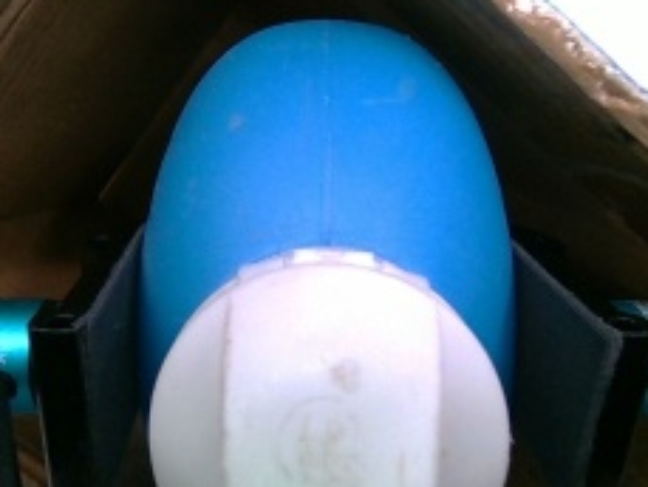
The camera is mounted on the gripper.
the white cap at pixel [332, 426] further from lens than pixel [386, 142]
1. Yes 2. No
2.
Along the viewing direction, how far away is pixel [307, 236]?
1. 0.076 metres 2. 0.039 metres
1.
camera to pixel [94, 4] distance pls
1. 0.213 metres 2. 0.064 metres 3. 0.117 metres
3.
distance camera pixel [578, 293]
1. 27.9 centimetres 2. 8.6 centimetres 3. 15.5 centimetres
2.
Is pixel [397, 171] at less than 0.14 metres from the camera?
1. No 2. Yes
2.
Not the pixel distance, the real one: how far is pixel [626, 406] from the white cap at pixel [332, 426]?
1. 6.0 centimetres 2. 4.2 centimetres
2.
